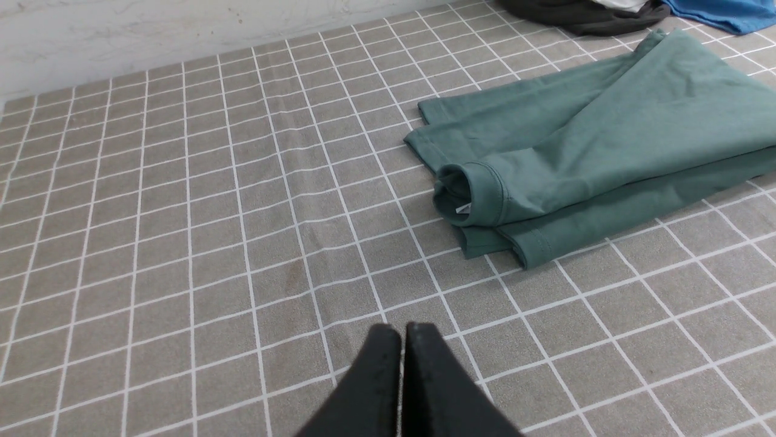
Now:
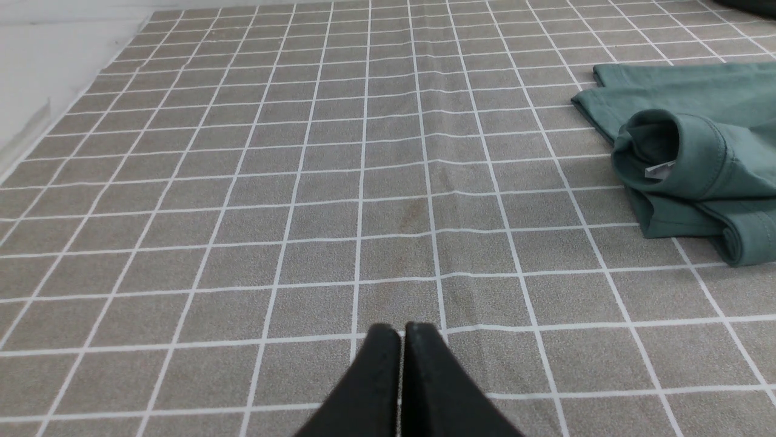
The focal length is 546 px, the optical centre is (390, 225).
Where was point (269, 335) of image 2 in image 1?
[198, 413]
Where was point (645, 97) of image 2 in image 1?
[458, 128]
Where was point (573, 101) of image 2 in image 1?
[405, 141]
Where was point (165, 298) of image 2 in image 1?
[104, 403]
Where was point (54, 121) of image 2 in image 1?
out of view
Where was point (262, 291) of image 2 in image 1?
[184, 376]
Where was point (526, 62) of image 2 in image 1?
[364, 105]
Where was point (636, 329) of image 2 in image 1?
[464, 336]
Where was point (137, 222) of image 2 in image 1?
[59, 338]
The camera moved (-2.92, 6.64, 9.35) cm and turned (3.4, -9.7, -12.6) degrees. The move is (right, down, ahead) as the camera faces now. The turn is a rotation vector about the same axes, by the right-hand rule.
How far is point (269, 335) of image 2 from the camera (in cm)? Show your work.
Match in image 1: (198, 413)
Lens distortion: small
Without the rotation = (198, 413) rotated by (-3.4, 9.7, 12.6) degrees = (255, 404)
Disparity in y = 404 − 335 = 69 px
Pixels from centre = 404 − 225 = 179 px
Depth = (focal length × move down − pixels from centre × move ahead) ÷ disparity = (546 × 6.64 − 179 × 9.35) ÷ 69 = (3625.44 − 1673.65) ÷ 69 = 1951.79 ÷ 69 = 28.3 cm
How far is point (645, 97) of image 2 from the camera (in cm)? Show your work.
Match in image 1: (458, 128)
Lens distortion: small
Without the rotation = (458, 128) rotated by (-3.4, 9.7, 12.6) degrees = (570, 186)
Disparity in y = 186 − 97 = 89 px
Pixels from centre = 186 − 225 = -39 px
Depth = (focal length × move down − pixels from centre × move ahead) ÷ disparity = (546 × 6.64 − (-39) × 9.35) ÷ 89 = (3625.44 − (-364.65)) ÷ 89 = 3990.09 ÷ 89 = 44.8 cm
